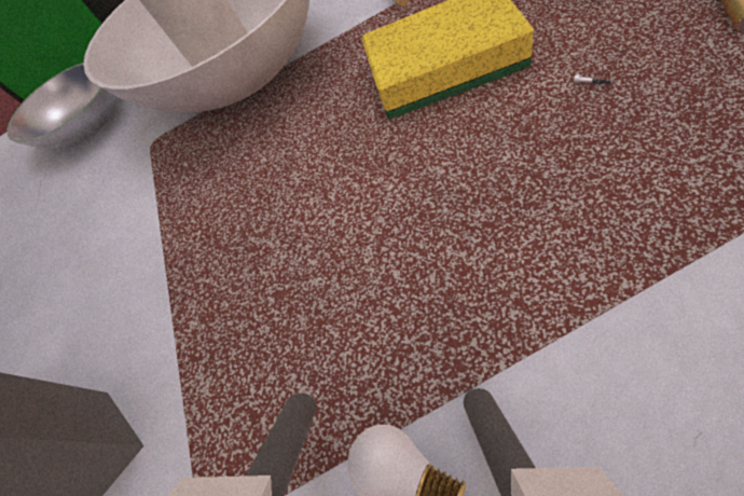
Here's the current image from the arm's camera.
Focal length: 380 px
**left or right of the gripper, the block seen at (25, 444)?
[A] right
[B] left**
[B] left

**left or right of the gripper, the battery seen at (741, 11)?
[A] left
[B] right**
[B] right

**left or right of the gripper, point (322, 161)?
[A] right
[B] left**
[B] left

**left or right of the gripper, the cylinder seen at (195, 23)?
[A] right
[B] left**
[B] left

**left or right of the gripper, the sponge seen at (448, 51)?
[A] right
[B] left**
[A] right

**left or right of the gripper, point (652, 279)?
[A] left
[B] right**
[B] right

